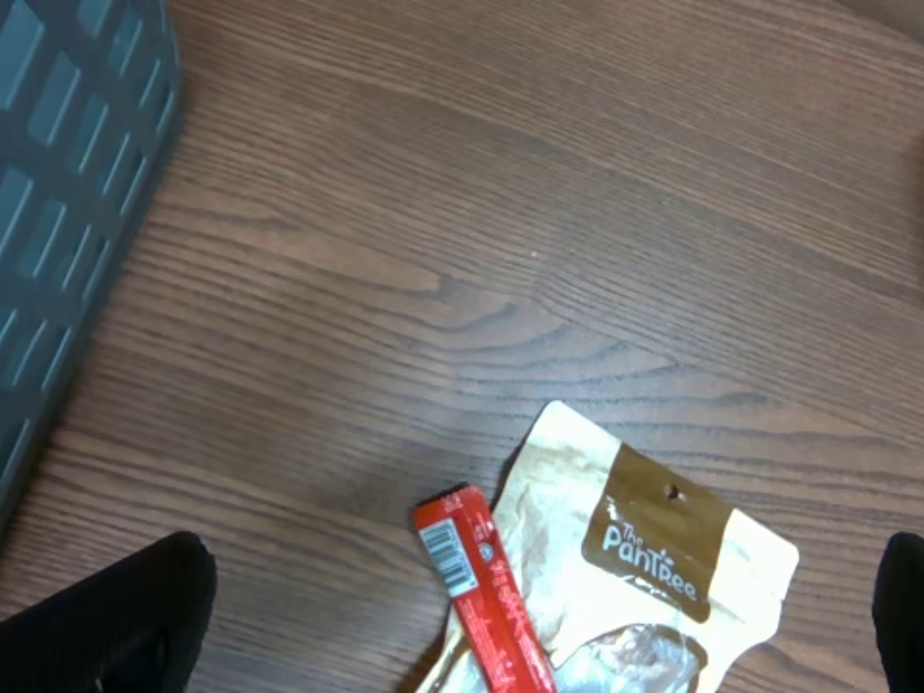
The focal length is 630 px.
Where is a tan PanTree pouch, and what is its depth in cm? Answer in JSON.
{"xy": [653, 574], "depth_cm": 28.8}
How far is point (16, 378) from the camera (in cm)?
20.6
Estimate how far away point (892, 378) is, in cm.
35.8
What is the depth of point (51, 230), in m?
0.197
